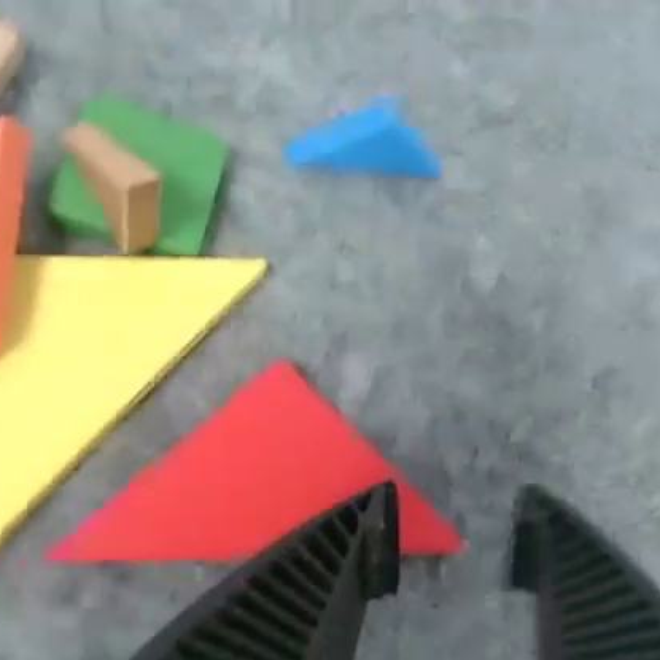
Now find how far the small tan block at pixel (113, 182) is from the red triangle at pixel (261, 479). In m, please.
The Euclidean distance from the red triangle to the small tan block measures 0.075 meters.

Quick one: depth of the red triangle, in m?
Relative to the camera, the red triangle sits at a depth of 0.174 meters.

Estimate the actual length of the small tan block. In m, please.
At its longest, the small tan block measures roughly 0.032 meters.

